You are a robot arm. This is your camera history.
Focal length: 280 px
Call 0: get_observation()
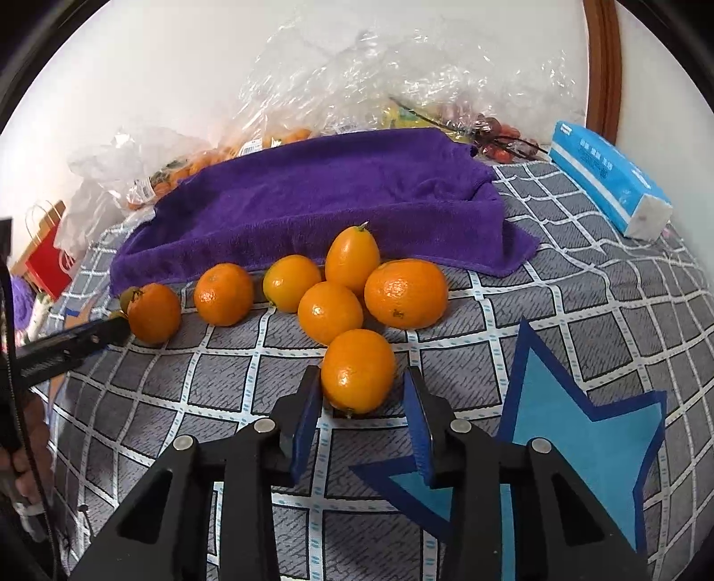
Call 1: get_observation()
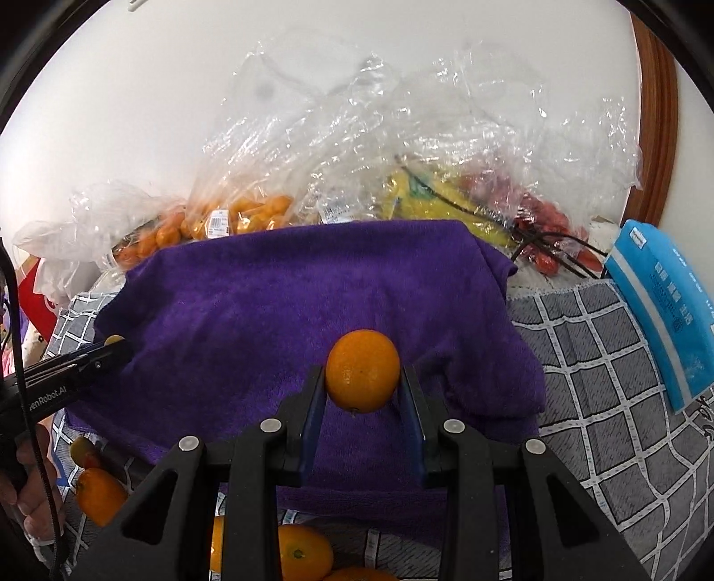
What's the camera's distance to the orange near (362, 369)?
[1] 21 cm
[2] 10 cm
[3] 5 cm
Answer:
2
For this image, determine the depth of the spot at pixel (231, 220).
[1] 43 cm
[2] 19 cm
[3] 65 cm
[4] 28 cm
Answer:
4
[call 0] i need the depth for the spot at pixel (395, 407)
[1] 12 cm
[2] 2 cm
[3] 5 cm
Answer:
1
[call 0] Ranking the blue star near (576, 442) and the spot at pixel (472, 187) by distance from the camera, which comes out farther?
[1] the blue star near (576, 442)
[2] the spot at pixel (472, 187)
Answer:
2
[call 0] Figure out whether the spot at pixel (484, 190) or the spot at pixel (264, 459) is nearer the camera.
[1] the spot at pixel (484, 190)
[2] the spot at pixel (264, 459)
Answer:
2
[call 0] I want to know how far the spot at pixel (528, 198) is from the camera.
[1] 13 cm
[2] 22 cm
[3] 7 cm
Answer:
2
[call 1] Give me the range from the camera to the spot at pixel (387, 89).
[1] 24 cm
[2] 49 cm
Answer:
1
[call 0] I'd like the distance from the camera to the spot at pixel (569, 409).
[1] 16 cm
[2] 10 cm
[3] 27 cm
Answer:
2
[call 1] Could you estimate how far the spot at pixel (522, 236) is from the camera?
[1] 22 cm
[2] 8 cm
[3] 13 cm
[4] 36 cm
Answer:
1
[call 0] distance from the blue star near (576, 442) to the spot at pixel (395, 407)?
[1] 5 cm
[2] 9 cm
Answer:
2
